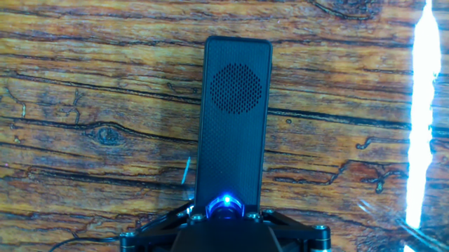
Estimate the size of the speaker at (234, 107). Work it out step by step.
Actual size ≈ 13.8 cm
Opposite edges: (228, 195), (239, 37)
Size in the image = √((239 − 228)² + (195 − 37)²) = 158 px
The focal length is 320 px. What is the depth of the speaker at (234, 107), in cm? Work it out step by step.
Distance from the camera = focal length × actual size ÷ size in the image = 320 × 13.8 ÷ 158 = 27.9 cm
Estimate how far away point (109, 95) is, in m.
0.333
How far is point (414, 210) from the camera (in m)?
0.341
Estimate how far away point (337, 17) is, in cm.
32.7
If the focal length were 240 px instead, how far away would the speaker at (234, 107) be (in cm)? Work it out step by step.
Distance from the camera = focal length × actual size ÷ size in the image = 240 × 13.8 ÷ 158 = 21.0 cm
